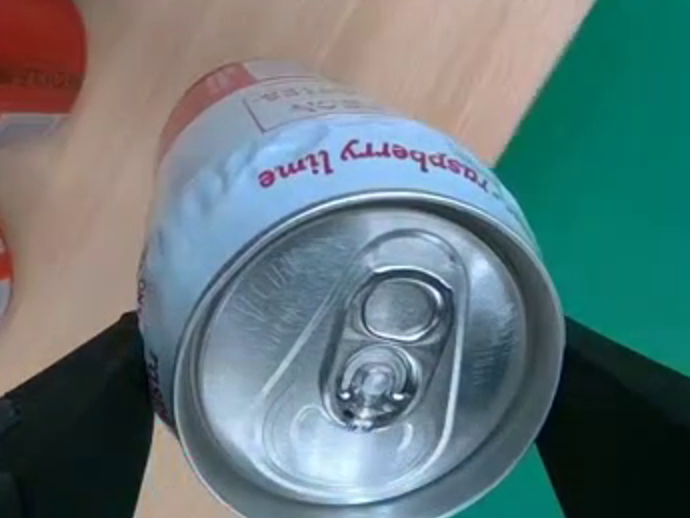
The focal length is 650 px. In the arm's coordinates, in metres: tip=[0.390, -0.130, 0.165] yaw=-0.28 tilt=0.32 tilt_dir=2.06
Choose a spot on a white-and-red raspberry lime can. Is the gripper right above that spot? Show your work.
White-and-red raspberry lime can: pixel (355, 351)
Where the gripper would land: (354, 349)
Error right in the image ≈ 0.002 m
Error up in the image ≈ 0.006 m
Image right, in the arm's axes = (cos(yaw), sin(yaw)) = (cos(-0.28), sin(-0.28)) = (0.961, -0.276)
Image up, in the arm's axes = (-sin(yaw), cos(yaw)) = (0.276, 0.961)
Move = error right × image right + error up × image up = 0.002 × (0.961, -0.276) + 0.006 × (0.276, 0.961) = (0.004, 0.005) m
Target = tip + move = (0.390, -0.130) + (0.004, 0.005) = (0.394, -0.125) m
Length of the move = √(0.004² + 0.005²) = 0.006 m
Lined up (within 0.02 m)? 0.006 < 0.02, so yes
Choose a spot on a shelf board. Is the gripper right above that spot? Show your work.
Shelf board: pixel (459, 1)
Where the gripper would land: (354, 349)
Error right in the image ≈ 0.016 m
Error up in the image ≈ 0.081 m
Image right, in the arm's axes = (cos(yaw), sin(yaw)) = (cos(-0.28), sin(-0.28)) = (0.961, -0.276)
Image up, in the arm's axes = (-sin(yaw), cos(yaw)) = (0.276, 0.961)
Move = error right × image right + error up × image up = 0.016 × (0.961, -0.276) + 0.081 × (0.276, 0.961) = (0.038, 0.073) m
Target = tip + move = (0.390, -0.130) + (0.038, 0.073) = (0.428, -0.057) m
Length of the move = √(0.038² + 0.073²) = 0.082 m
Lined up (within 0.02 m)? 0.082 ≥ 0.02, so no
